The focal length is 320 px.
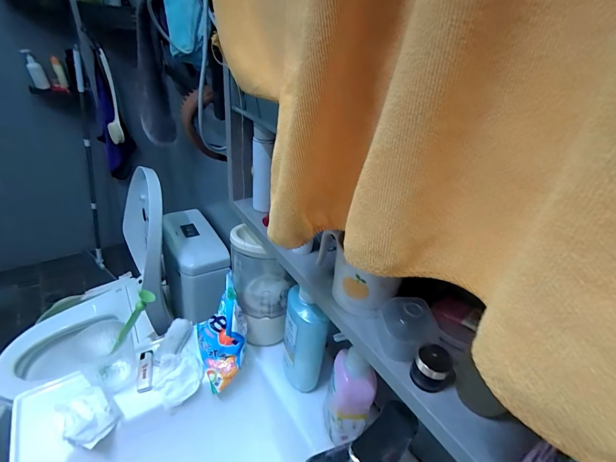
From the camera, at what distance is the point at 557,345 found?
11.2 cm

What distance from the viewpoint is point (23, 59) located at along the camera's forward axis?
4.993 feet

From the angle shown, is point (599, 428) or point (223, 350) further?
point (223, 350)

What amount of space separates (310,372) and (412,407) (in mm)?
330

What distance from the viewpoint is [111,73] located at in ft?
4.073

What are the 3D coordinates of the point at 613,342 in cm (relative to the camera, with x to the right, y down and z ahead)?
(9.8, 3.6, 10.2)

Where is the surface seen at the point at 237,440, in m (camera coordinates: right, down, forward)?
(-0.132, 0.394, 0.595)

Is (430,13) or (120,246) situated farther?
(120,246)

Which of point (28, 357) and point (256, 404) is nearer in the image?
point (256, 404)

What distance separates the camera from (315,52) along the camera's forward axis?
0.578 feet

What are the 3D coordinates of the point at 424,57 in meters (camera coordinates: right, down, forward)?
(0.051, -0.076, 0.139)

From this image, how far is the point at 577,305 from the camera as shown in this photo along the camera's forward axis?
0.346ft

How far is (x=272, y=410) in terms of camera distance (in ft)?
2.058

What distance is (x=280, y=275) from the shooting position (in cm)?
60.6

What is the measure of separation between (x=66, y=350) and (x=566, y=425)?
1335mm

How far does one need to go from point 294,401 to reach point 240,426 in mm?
110

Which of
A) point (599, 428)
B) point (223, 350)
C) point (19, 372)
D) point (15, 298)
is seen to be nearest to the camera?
point (599, 428)

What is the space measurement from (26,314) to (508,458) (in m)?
2.249

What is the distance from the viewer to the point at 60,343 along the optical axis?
106.3 cm

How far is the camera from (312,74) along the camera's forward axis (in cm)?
18.4

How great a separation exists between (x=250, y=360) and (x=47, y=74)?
5.752ft

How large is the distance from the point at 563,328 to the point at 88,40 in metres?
1.647

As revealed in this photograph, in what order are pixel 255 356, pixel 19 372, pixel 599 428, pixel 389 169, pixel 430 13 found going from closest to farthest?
pixel 599 428 → pixel 430 13 → pixel 389 169 → pixel 255 356 → pixel 19 372
